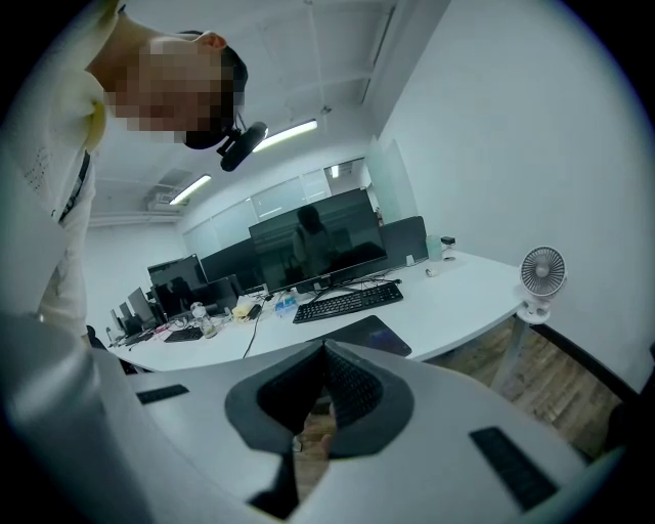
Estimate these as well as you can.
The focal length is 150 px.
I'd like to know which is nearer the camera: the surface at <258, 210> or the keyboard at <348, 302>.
the keyboard at <348, 302>
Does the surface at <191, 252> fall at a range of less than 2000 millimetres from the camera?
no
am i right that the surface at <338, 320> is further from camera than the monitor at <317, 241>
no
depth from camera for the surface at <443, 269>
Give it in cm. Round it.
61 centimetres
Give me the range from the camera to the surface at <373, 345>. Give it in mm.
370 millimetres
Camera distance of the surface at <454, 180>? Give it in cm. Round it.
116 centimetres
